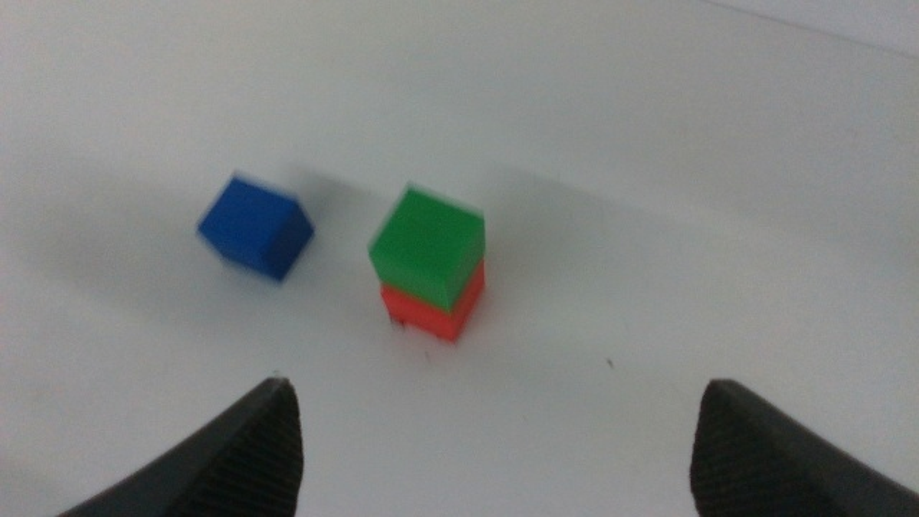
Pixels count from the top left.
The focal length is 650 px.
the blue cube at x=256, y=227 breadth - 0.065 m
